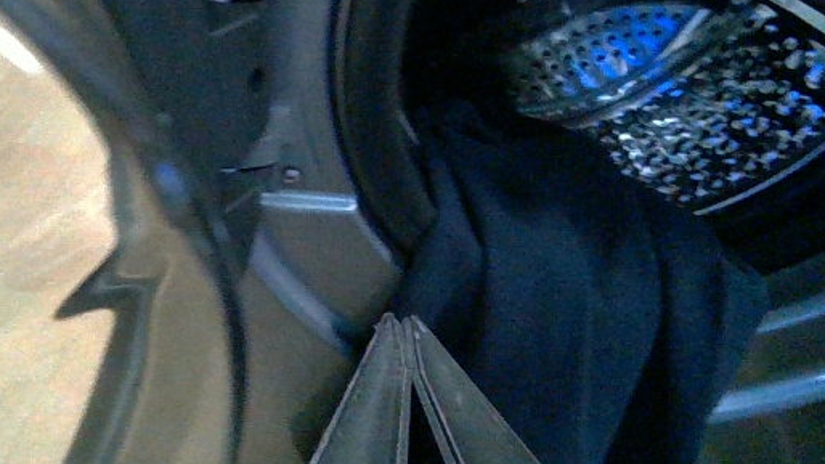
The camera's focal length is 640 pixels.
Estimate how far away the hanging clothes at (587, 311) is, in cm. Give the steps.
True span ≈ 25.7 cm
Endpoints: (425, 159), (705, 421)
Span in pixels = sqrt((705 - 425)^2 + (421 - 159)^2) = 383 px
Depth = focal length * true span / span in pixels = 640 * 25.7 / 383 = 42.9 cm
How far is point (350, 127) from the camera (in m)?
0.331
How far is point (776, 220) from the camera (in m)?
0.435
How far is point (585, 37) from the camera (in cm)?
74.5
